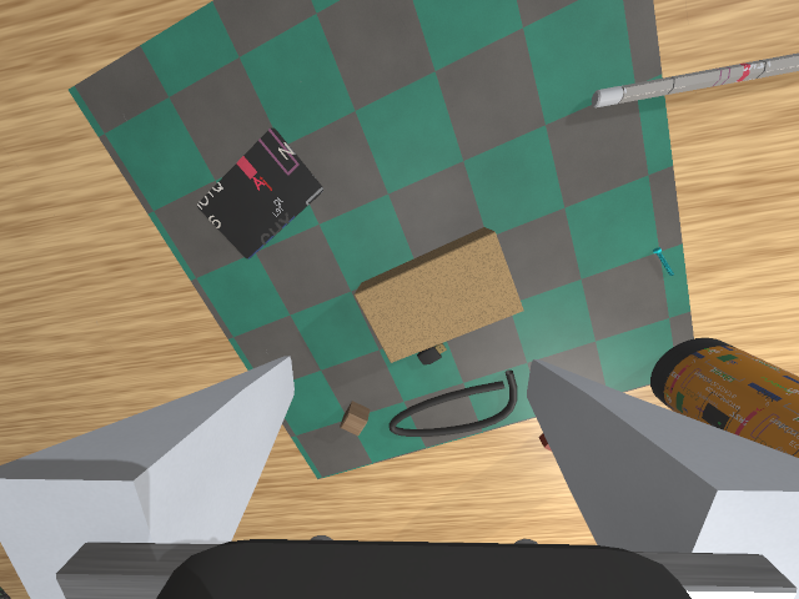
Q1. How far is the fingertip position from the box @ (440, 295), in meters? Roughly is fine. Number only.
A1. 0.09

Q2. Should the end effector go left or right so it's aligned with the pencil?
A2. right

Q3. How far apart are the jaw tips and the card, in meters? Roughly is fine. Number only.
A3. 0.18

